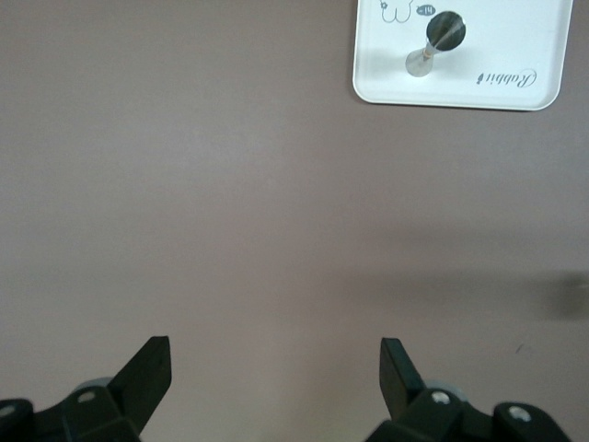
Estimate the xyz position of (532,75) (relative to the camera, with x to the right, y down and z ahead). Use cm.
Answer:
(35.6, -22.5, 53.5)

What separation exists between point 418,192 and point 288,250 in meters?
0.229

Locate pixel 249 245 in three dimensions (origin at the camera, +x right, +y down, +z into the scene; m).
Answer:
(-0.079, 0.034, 0.593)

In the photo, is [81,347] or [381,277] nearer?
[381,277]

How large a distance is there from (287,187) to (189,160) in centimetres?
16.6

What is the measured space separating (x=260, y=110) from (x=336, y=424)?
0.549 m

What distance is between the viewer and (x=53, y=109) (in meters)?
0.581

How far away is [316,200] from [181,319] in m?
0.309

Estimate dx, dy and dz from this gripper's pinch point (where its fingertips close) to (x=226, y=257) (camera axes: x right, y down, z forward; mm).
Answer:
(-108, -8, 433)

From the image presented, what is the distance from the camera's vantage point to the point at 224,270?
60.0 cm

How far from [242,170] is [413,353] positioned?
0.418 metres

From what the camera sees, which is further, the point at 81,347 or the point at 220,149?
the point at 81,347

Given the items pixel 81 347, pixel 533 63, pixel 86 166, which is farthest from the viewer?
pixel 81 347

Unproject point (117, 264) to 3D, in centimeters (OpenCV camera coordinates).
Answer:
(-30.9, 6.8, 60.8)

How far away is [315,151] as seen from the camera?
56.8cm

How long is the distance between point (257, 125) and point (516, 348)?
0.565 metres

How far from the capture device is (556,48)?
52.9 cm

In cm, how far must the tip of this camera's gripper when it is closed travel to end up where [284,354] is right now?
47.6

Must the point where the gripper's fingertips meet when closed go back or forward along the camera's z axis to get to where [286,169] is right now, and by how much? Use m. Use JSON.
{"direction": "forward", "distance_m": 0.410}

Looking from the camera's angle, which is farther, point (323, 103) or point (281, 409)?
point (281, 409)

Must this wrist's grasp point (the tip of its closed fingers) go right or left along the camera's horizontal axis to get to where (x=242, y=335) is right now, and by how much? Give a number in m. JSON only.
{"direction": "left", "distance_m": 0.084}

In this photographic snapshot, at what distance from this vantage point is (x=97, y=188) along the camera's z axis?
1.947 ft

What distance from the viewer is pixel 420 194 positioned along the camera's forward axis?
568 millimetres

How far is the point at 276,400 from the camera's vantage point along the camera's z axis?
0.624 m

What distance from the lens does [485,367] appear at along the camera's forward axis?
0.598 metres

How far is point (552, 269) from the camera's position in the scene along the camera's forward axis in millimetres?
572

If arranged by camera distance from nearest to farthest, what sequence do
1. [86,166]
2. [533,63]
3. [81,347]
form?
[533,63] < [86,166] < [81,347]
